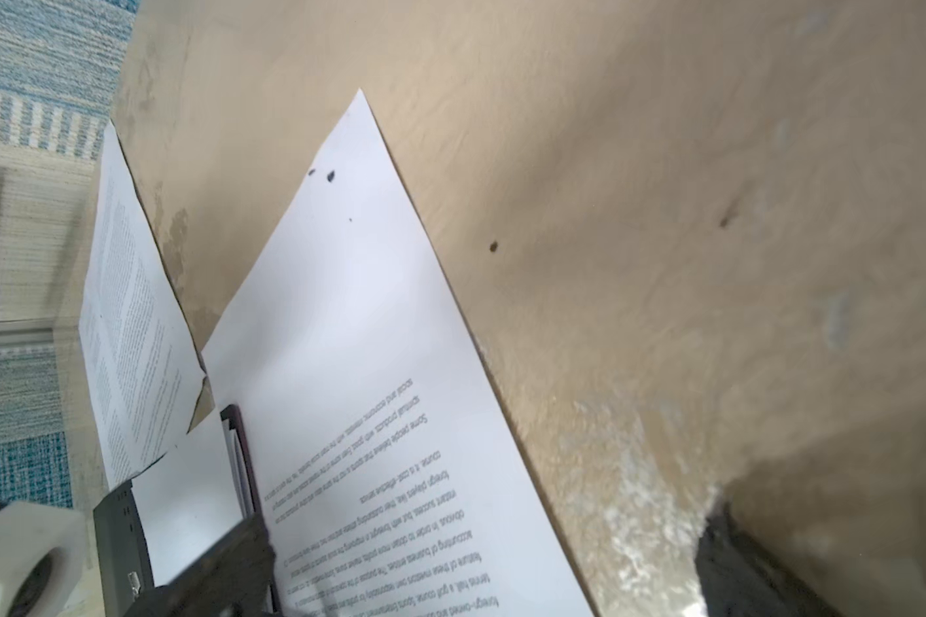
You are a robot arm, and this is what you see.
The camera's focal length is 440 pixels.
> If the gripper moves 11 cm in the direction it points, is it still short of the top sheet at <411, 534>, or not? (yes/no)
no
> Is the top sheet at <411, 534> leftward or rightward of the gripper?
Relative to the gripper, the top sheet at <411, 534> is on the left.
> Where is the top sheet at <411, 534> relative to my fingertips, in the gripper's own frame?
The TCP reaches the top sheet at <411, 534> after a tool-frame translation of 2.5 cm to the left, 5.9 cm down and 4.7 cm forward.
